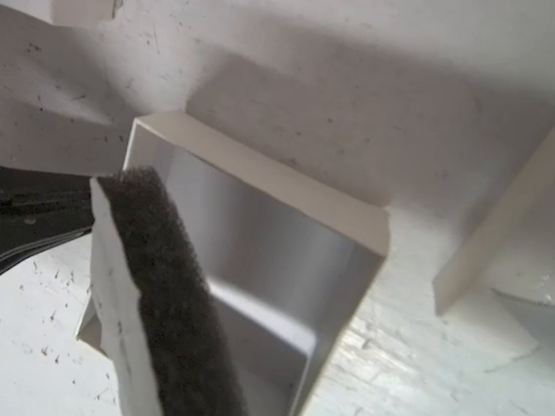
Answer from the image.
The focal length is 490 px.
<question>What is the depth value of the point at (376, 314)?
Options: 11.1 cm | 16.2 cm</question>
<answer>16.2 cm</answer>
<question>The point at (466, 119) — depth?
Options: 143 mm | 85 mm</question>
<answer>143 mm</answer>
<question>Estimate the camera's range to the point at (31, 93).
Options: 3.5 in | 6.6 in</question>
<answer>6.6 in</answer>
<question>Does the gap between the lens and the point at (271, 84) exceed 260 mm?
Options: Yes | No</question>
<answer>No</answer>
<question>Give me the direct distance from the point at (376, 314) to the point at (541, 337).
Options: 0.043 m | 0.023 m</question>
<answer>0.043 m</answer>
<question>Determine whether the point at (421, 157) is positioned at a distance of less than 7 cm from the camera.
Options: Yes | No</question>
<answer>No</answer>
